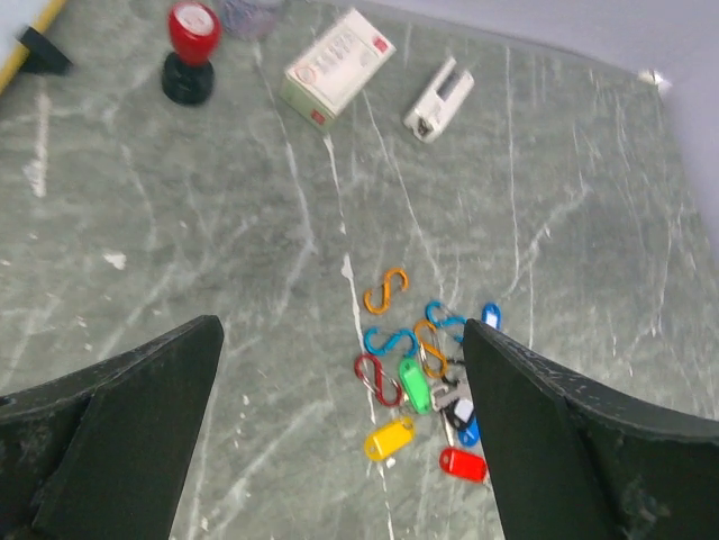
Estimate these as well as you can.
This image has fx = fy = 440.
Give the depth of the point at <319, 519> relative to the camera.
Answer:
32 centimetres
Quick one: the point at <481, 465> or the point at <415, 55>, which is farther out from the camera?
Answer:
the point at <415, 55>
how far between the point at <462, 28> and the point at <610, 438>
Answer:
58 centimetres
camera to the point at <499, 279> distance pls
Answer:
46 centimetres
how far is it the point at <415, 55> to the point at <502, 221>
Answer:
21 centimetres
